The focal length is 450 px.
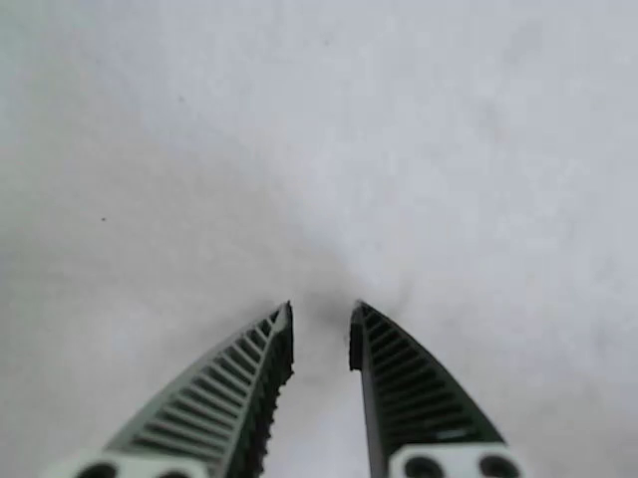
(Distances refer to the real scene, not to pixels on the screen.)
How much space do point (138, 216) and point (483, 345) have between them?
105mm

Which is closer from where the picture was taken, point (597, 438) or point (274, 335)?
point (274, 335)

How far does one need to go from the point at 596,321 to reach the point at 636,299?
1.2cm

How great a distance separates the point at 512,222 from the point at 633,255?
34 mm

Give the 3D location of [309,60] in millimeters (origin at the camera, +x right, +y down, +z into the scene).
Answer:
(-2, -47, 119)

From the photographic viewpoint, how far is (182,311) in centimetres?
13.1

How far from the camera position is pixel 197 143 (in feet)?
0.41

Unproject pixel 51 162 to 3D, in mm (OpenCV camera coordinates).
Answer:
(-74, -21, 126)

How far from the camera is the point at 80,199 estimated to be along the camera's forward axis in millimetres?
127

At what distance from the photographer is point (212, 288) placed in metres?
0.13

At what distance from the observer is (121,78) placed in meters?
0.12

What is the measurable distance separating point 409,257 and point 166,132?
75mm

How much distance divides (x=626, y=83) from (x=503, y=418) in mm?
98

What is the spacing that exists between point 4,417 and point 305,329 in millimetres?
99

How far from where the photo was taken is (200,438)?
0.08 meters

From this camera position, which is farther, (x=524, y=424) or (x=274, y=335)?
(x=524, y=424)

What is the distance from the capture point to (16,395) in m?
0.14

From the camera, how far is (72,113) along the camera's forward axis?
0.12 meters

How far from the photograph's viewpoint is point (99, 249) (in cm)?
12.9

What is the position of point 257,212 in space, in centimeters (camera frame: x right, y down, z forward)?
(-1.7, -0.8, 12.6)
